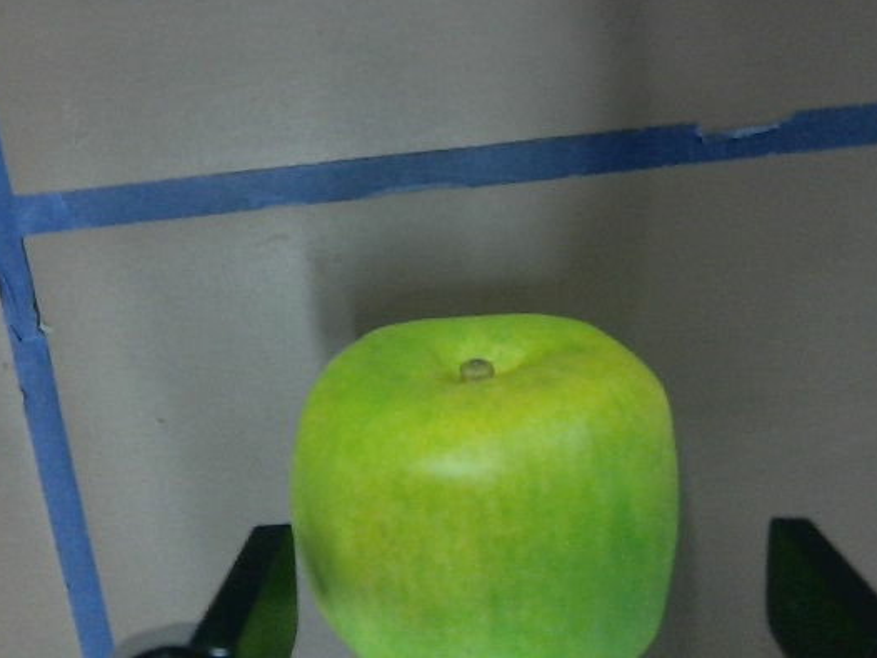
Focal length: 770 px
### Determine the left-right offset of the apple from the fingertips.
left 9 mm

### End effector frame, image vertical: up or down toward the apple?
up

